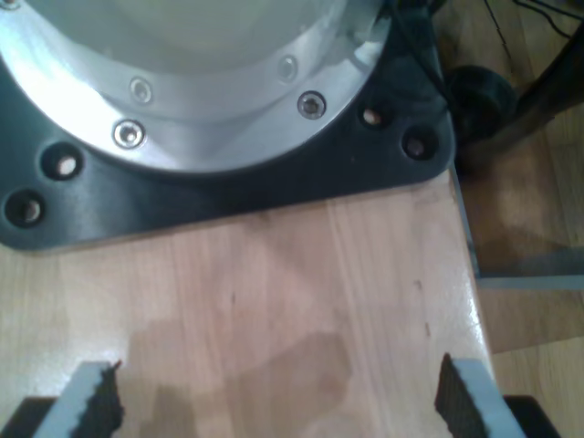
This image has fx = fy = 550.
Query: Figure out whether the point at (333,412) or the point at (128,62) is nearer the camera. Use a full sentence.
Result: Comparing the point at (128,62) with the point at (333,412), the nearer to the camera is the point at (128,62).
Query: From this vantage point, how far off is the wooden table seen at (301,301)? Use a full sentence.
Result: The wooden table seen at (301,301) is at a depth of 17.8 cm.
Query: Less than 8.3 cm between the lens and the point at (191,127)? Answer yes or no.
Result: No.
